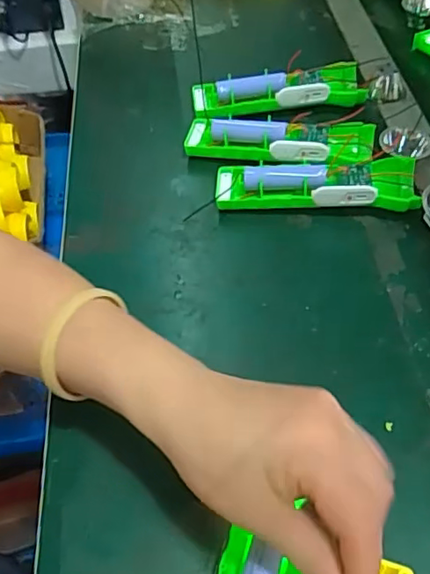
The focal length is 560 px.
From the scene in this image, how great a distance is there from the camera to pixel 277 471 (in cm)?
22.2

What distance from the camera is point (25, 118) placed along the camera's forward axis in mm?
765

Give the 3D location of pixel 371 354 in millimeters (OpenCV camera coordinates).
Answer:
(106, 46, 372)

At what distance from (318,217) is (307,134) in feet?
0.254

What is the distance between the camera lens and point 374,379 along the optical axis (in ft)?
1.179

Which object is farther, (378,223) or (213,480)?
(378,223)

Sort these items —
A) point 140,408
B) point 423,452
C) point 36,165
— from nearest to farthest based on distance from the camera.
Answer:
point 140,408
point 423,452
point 36,165

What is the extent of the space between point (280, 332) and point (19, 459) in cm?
61.2

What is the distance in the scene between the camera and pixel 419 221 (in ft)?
1.469

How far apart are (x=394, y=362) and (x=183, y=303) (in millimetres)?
153

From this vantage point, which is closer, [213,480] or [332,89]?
[213,480]

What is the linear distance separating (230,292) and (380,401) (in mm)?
134

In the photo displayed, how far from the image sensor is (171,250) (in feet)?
1.438

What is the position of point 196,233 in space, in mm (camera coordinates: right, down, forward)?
(-14, -42, 454)

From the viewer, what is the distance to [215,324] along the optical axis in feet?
1.304

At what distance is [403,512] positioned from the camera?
0.307 metres

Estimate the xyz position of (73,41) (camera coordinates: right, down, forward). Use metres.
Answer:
(-0.241, -0.420, 0.995)

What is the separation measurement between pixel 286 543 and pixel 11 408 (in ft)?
1.311

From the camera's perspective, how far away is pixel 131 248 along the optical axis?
0.443 m

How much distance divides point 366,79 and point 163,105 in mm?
204

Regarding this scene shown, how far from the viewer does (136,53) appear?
2.078 ft

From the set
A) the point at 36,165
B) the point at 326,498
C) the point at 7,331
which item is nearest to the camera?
the point at 326,498

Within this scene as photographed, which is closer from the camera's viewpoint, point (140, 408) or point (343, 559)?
point (343, 559)
